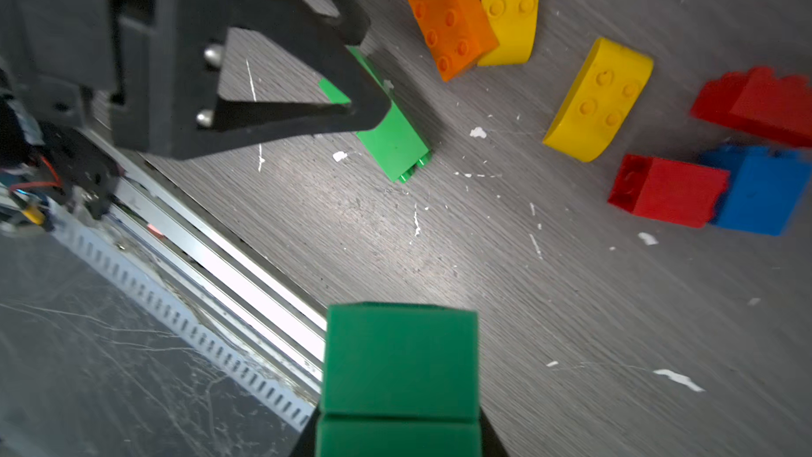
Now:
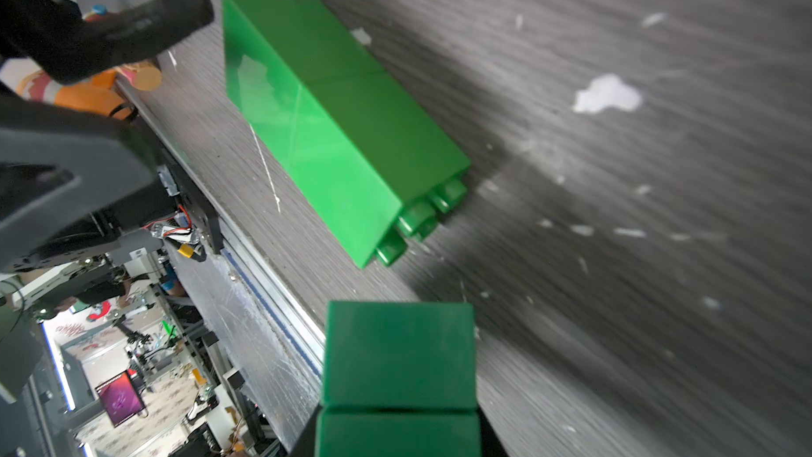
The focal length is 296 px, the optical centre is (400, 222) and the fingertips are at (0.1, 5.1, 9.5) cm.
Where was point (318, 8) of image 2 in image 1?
[372, 64]
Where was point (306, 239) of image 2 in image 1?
[291, 195]
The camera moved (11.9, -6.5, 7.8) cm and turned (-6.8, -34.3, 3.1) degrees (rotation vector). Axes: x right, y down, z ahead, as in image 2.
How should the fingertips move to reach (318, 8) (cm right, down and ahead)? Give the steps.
Match in image 1: (372, 64)
Lens distortion: small
Corrected for the turn = (372, 64) rotated by (6.8, 34.3, -3.1) degrees = (557, -14)
Shift in x = 557 - 318 = 239 px
Pixels from centre = 557 - 400 = 157 px
Depth = (focal length * move right - pixels from centre * move ahead) / shift = (296 * 11.9 - 157 * 7.8) / 239 = (3522.4 - 1224.6) / 239 = 2297.8 / 239 = 9.6 cm
Right of the camera ≈ -2.7 cm
Down from the camera ≈ -6.5 cm
From the fingertips = (right, down, depth) - fingertips = (-2.7, -6.5, 9.6) - (0.1, 5.1, 9.5) = (-2.8, -11.6, 0.1) cm
Between the fingers? no
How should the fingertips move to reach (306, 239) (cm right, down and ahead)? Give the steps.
Match in image 1: (291, 195)
Lens distortion: small
Corrected for the turn = (291, 195) rotated by (6.8, 34.3, -3.1) degrees = (472, 161)
Shift in x = 472 - 306 = 166 px
Pixels from centre = 472 - 400 = 72 px
Depth = (focal length * move right - pixels from centre * move ahead) / shift = (296 * 11.9 - 72 * 7.8) / 166 = (3522.4 - 561.6) / 166 = 2960.8 / 166 = 17.8 cm
Right of the camera = (x - centre x) * depth / focal length = (306 - 400) * 17.8 / 296 = -5.7 cm
Down from the camera = (y - centre y) * depth / focal length = (239 - 222) * 17.8 / 296 = 1.0 cm
From the fingertips = (right, down, depth) - fingertips = (-5.7, 1.0, 17.8) - (0.1, 5.1, 9.5) = (-5.8, -4.1, 8.3) cm
Between the fingers? no
